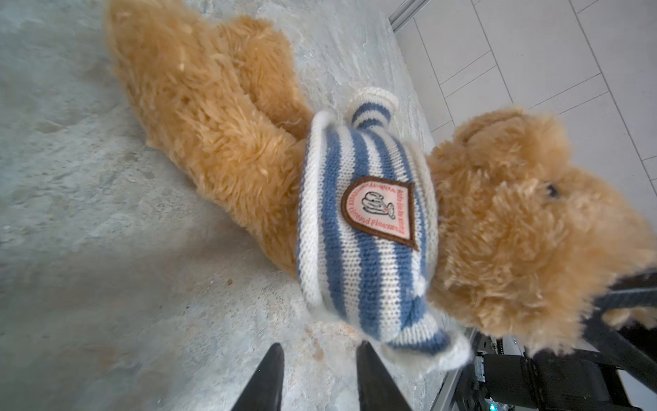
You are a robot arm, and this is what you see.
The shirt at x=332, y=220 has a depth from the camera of 9 centimetres.
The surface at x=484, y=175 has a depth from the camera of 11 centimetres.
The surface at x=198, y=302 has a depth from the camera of 14 centimetres.
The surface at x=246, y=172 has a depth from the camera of 12 centimetres.
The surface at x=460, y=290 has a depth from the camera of 11 centimetres.
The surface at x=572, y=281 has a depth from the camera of 9 centimetres.
